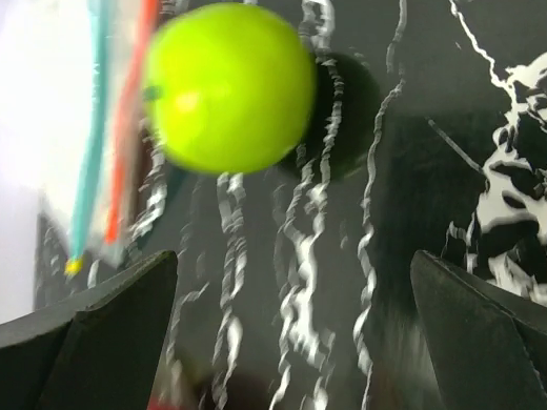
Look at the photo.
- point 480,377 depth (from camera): 9.2cm
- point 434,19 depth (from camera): 17.5cm
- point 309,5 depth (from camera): 22.3cm
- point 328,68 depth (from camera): 21.3cm
